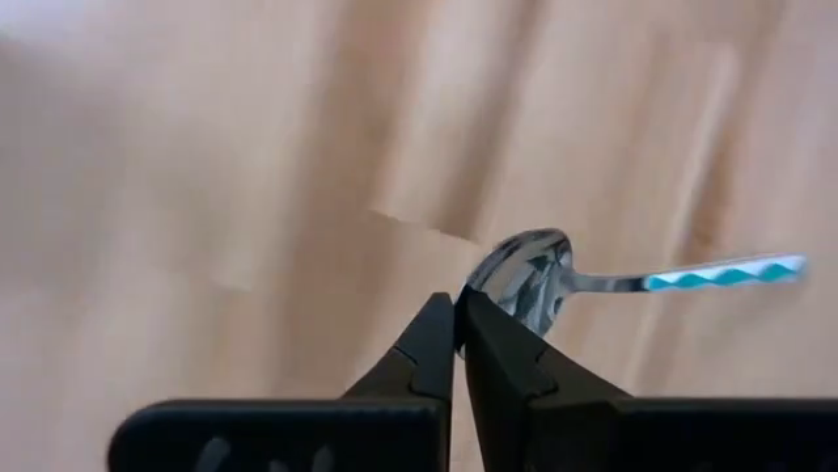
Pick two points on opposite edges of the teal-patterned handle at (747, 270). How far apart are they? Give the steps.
True span ≈ 7.3 cm
Edge pixels: (643, 279), (804, 266)
Apparent span = √((804 - 643)² + (279 - 266)²) = 162 px
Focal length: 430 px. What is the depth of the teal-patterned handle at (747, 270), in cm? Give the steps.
Distance = focal length × true span / apparent span = 430 × 7.3 / 162 = 19.4 cm
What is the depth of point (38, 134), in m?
0.17
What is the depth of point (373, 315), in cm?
17.7
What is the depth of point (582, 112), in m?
0.18
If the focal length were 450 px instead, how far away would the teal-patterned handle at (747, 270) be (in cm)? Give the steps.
Distance = focal length × true span / apparent span = 450 × 7.3 / 162 = 20.3 cm
